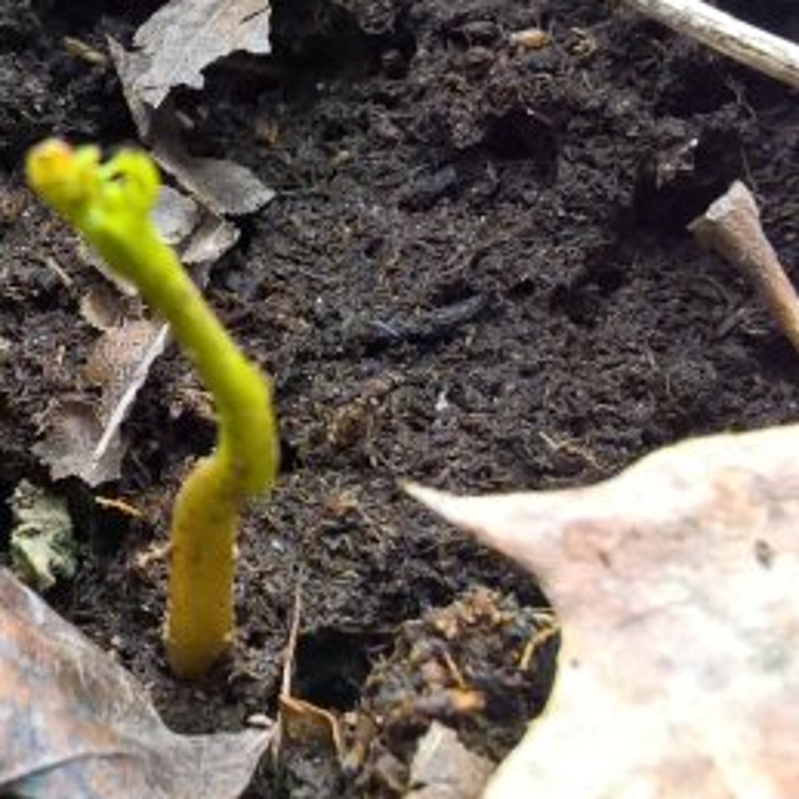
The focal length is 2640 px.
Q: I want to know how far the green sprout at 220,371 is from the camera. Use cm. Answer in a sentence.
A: The camera is 17.4 cm from the green sprout at 220,371.
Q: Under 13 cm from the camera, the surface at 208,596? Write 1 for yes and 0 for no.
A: 0
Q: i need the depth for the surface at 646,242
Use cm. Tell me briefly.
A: 23.2 cm from the camera.
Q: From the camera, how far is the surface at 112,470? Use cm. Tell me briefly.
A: Approximately 21.6 cm.
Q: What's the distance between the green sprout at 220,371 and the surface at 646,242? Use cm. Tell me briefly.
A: Around 7.1 cm.
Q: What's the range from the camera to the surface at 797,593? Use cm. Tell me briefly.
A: Close to 17.9 cm.
